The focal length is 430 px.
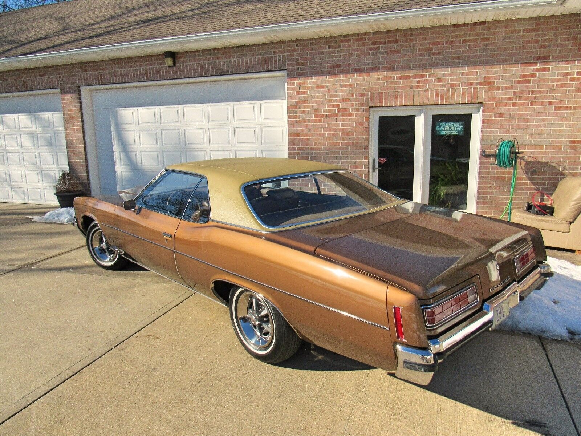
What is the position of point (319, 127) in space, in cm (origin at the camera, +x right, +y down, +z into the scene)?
(49, -153, 730)

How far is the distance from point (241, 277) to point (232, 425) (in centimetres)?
95

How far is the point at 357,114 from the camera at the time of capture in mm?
7016

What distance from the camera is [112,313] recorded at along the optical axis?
4.04 m

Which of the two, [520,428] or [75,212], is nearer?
[520,428]

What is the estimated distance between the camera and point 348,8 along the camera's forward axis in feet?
22.5

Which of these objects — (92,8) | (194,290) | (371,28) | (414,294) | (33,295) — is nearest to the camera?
(414,294)

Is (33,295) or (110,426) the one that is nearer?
(110,426)

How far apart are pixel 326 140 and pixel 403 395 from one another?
513 centimetres

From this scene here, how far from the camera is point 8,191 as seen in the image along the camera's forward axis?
10664mm

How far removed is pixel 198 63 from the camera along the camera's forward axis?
26.2 feet

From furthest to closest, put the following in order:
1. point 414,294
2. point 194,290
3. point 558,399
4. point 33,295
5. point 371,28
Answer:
point 371,28 > point 33,295 > point 194,290 > point 558,399 > point 414,294

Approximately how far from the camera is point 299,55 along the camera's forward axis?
7.22 metres

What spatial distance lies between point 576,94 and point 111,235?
6320mm

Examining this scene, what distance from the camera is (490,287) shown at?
8.93 feet

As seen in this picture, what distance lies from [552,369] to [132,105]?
8532 mm

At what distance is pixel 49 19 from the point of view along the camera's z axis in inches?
473

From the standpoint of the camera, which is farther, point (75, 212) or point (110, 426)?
point (75, 212)

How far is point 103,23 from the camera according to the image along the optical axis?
33.5ft

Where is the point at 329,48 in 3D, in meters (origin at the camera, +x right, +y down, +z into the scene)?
(0.63, -2.75, 7.02)

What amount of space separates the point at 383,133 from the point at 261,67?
7.89 ft

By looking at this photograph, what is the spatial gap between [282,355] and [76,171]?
327 inches

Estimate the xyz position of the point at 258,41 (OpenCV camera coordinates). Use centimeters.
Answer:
(-54, -298, 730)
